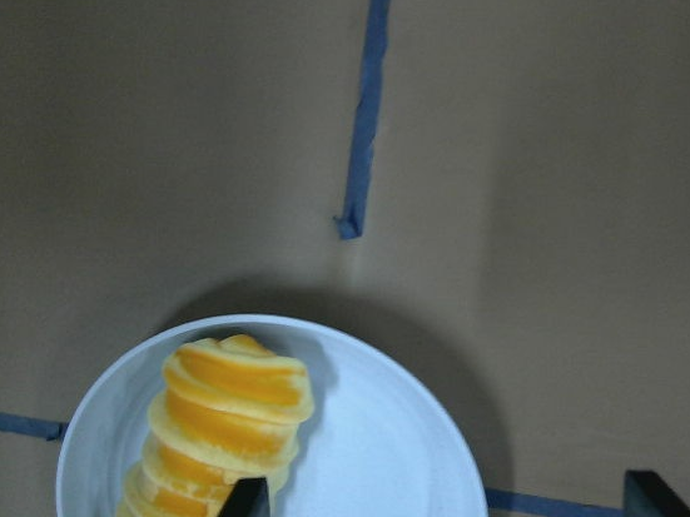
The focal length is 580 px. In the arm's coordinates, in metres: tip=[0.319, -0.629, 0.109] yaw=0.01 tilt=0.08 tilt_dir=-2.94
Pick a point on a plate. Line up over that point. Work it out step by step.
Plate: at (381, 498)
Where the gripper would land: (445, 368)
Offset right in the image ≈ -0.032 m
Offset up in the image ≈ -0.067 m
Image right, in the arm's axes = (cos(yaw), sin(yaw)) = (cos(0.01), sin(0.01)) = (1.000, 0.010)
Image up, in the arm's axes = (-sin(yaw), cos(yaw)) = (-0.010, 1.000)
Move = offset right × image right + offset up × image up = -0.032 × (1.000, 0.010) + (-0.067) × (-0.010, 1.000) = (-0.031, -0.067) m
Goal = tip + move = (0.319, -0.629) + (-0.031, -0.067) = (0.288, -0.696) m
Length of the move = √((-0.031)² + (-0.067)²) = 0.074 m
Lined up to begin with (within 0.02 m)? 0.074 ≥ 0.02, so no
